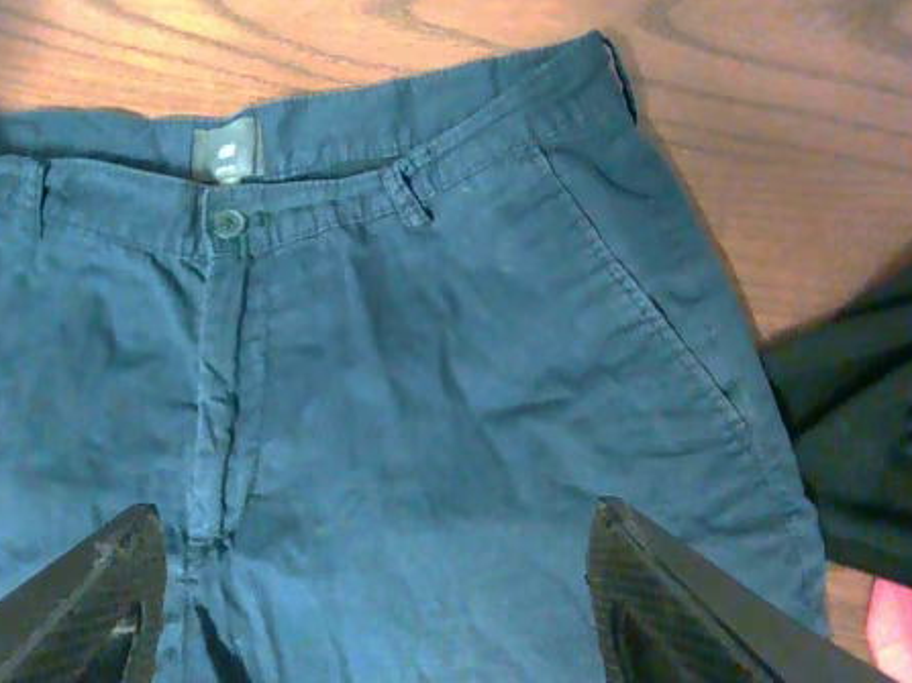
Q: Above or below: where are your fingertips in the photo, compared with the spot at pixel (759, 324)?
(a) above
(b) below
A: (b) below
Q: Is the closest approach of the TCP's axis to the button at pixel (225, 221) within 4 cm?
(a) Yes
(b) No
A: (b) No
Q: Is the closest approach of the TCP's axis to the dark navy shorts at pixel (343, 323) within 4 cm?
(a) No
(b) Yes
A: (a) No
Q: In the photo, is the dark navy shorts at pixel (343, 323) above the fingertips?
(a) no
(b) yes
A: (b) yes
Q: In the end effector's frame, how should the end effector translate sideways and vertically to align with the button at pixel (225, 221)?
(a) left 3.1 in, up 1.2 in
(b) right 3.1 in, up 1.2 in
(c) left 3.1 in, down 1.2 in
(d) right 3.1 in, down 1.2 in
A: (c) left 3.1 in, down 1.2 in
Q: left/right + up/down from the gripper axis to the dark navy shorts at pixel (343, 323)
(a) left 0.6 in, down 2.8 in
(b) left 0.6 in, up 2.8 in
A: (a) left 0.6 in, down 2.8 in
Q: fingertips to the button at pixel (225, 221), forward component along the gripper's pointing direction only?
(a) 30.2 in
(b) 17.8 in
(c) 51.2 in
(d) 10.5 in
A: (d) 10.5 in
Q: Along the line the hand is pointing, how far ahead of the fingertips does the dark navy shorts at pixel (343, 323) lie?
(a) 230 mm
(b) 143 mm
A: (a) 230 mm
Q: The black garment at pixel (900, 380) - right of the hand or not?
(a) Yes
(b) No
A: (a) Yes
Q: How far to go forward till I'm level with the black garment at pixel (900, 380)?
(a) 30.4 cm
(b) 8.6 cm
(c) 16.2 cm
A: (c) 16.2 cm
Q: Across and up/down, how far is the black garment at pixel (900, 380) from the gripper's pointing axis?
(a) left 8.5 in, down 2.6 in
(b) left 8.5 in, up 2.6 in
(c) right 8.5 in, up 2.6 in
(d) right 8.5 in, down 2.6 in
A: (d) right 8.5 in, down 2.6 in
